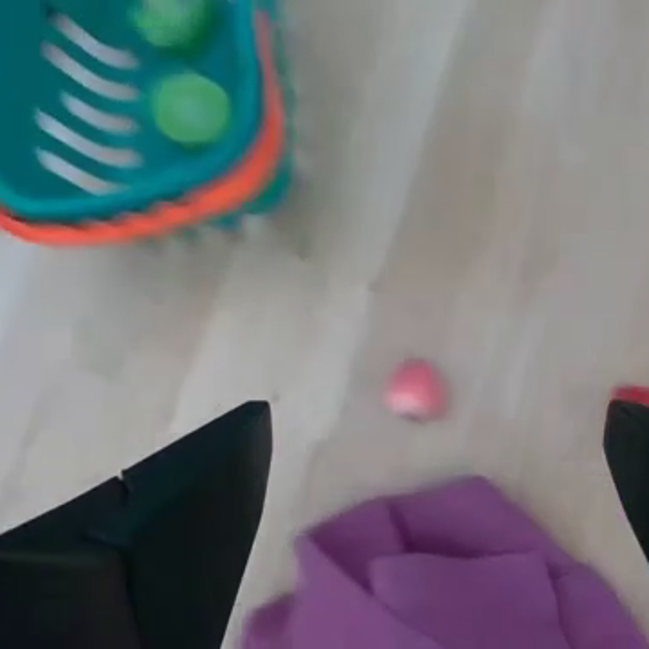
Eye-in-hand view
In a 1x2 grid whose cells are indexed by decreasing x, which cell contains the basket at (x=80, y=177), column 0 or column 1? column 1
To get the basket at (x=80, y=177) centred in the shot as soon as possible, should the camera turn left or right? left
